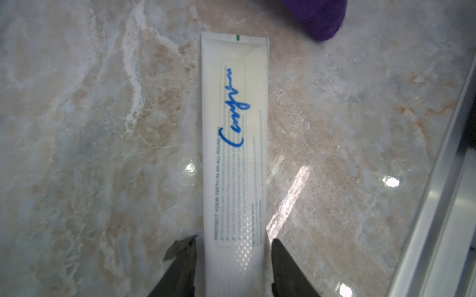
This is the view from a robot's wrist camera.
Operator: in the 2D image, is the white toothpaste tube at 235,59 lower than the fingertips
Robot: No.
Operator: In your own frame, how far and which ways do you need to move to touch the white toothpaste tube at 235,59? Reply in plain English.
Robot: The arm brings its fingertips to the white toothpaste tube at 235,59 by translating the gripper 0.0 centimetres left, 8.8 centimetres up and 6.9 centimetres forward.
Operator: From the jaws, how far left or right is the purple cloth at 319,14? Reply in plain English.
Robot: The lateral move that lines the hand up with the purple cloth at 319,14 is 5.8 centimetres right.
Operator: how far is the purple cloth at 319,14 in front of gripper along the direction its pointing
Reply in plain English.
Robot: Projected onto the approach axis, the distance from the fingertips to the purple cloth at 319,14 comes to 8.0 centimetres.
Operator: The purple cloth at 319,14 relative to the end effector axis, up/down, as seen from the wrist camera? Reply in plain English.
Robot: The tool-frame vertical offset from the gripper line to the purple cloth at 319,14 comes out to 11.4 centimetres up.
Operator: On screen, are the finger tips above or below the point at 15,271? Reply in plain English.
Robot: The finger tips appear above the point at 15,271 in the frame.
